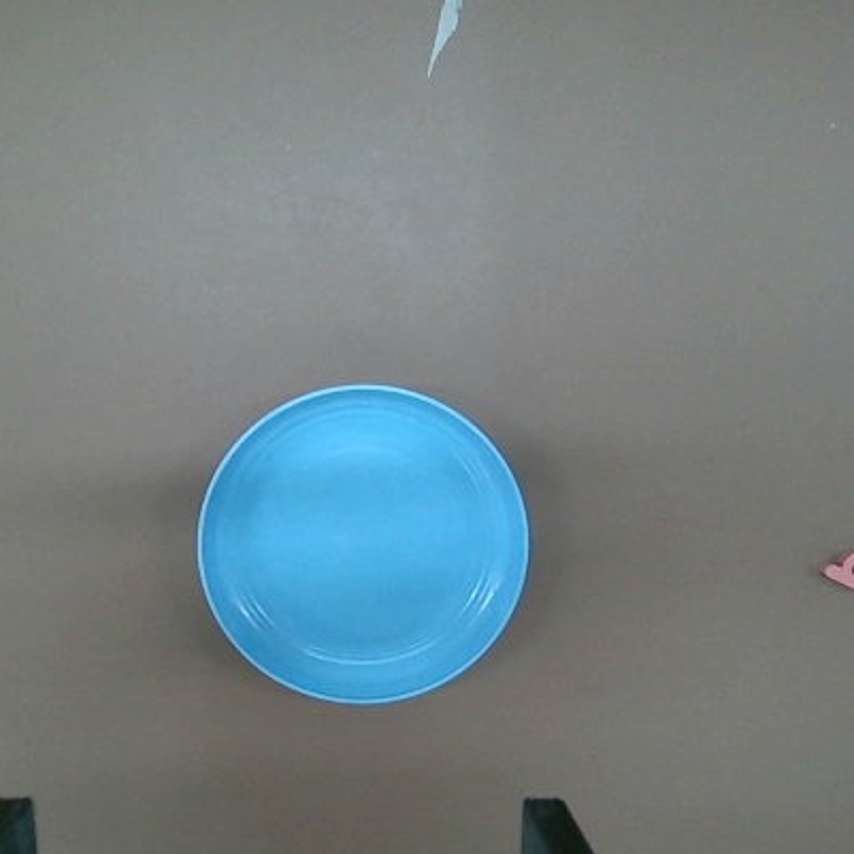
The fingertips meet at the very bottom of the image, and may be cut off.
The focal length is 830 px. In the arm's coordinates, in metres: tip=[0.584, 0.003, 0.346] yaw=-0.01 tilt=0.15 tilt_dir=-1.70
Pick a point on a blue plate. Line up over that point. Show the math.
Blue plate: at (360, 527)
Going straight down, the gripper lands at: (325, 469)
Error right in the image ~ 0.021 m
Error up in the image ~ -0.037 m
Image right, in the arm's axes = (cos(yaw), sin(yaw)) = (cos(-0.01), sin(-0.01)) = (1.000, -0.010)
Image up, in the arm's axes = (-sin(yaw), cos(yaw)) = (0.010, 1.000)
Move = error right * image right + error up * image up = 0.021 * (1.000, -0.010) + (-0.037) * (0.010, 1.000) = (0.021, -0.037) m
New position = tip + move = (0.584, 0.003) + (0.021, -0.037) = (0.605, -0.034) m
Distance to move = sqrt(0.021**2 + (-0.037)**2) = 0.043 m
Lined up before moving (within 0.02 m)? 0.043 >= 0.02, so no
